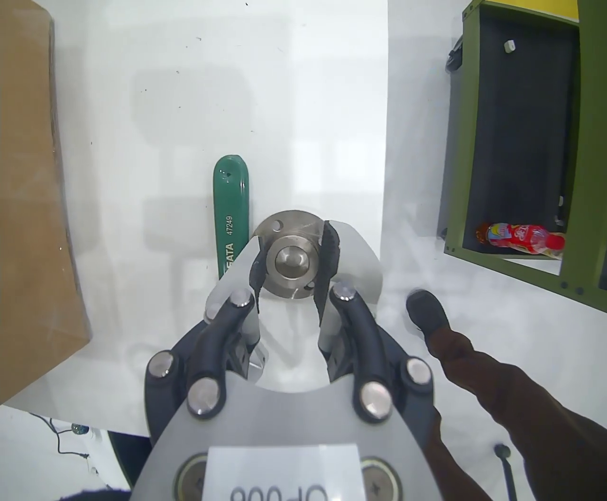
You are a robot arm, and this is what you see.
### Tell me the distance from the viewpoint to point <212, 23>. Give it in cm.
Point <212, 23> sits about 13.0 centimeters away.

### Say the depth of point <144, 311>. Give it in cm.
Maybe 16.3 centimeters.

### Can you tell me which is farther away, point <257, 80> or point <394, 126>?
Point <394, 126> is further.

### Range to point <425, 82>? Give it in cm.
Roughly 69.1 centimeters.

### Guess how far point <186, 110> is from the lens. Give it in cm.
Roughly 13.9 centimeters from the viewpoint.

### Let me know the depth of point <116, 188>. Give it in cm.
14.9 centimeters.

